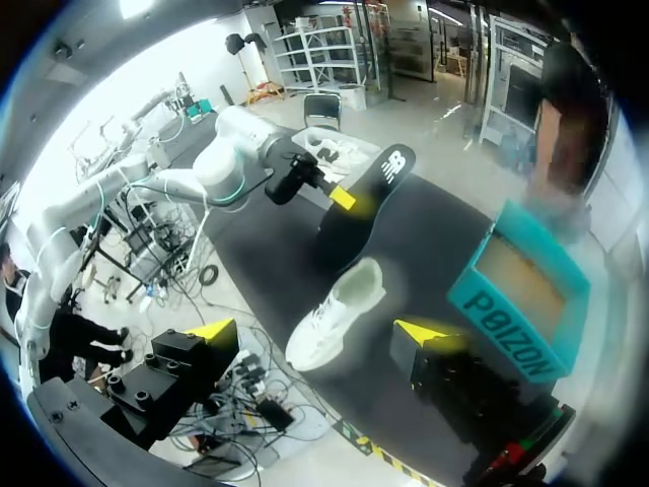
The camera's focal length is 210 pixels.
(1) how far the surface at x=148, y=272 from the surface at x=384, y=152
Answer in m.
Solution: Around 2.229 meters.
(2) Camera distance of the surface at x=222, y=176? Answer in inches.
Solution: I'd estimate 15.8 inches.
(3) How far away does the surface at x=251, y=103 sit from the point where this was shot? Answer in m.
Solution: Roughly 4.135 meters from the viewpoint.
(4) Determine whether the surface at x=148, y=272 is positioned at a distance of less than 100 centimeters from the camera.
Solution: No.
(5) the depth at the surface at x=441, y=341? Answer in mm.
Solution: Close to 69 millimeters.
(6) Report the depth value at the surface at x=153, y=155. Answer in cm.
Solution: It's about 293.1 centimeters away.
